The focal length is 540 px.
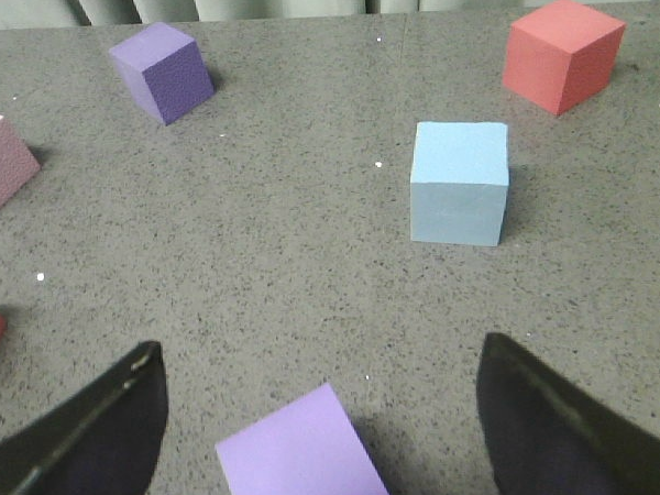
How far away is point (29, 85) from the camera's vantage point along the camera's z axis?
580 millimetres

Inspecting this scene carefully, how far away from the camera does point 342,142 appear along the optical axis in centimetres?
46.4

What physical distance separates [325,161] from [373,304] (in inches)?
5.76

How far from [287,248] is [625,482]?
34.0 centimetres

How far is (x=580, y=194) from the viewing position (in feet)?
1.306

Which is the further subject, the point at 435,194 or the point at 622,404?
the point at 435,194

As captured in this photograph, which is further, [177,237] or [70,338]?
[177,237]

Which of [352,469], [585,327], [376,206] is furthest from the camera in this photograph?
[376,206]

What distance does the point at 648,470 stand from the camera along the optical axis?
0.228 feet

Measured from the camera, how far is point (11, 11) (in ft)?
2.133

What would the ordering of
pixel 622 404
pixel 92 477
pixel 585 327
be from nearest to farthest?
pixel 92 477, pixel 622 404, pixel 585 327

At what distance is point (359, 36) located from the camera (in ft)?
1.839

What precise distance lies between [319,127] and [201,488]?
0.999ft

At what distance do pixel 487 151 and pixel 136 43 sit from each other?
335 mm

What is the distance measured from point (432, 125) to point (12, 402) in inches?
13.03

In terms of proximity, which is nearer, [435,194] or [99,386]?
[99,386]

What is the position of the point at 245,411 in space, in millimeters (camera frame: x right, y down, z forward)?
(-50, 98, 327)

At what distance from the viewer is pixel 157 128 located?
0.507 meters

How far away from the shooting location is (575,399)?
89 mm

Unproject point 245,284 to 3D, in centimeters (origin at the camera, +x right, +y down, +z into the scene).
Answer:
(-6.0, 2.6, 38.5)

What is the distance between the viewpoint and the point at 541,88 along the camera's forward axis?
447 millimetres

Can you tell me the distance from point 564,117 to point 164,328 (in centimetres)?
35.5

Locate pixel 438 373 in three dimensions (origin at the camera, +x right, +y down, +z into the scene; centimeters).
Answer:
(6.4, 7.5, 32.8)
